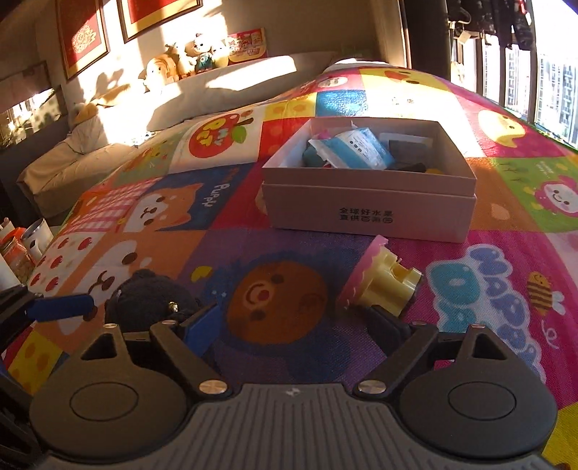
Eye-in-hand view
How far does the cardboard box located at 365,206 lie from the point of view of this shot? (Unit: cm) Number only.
23.3
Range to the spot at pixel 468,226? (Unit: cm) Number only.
21.0
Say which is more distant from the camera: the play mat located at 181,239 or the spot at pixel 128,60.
spot at pixel 128,60
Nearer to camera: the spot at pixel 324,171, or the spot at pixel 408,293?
spot at pixel 408,293
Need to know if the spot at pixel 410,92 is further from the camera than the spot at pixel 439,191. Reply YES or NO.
YES.
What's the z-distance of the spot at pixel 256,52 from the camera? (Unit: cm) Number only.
134.0
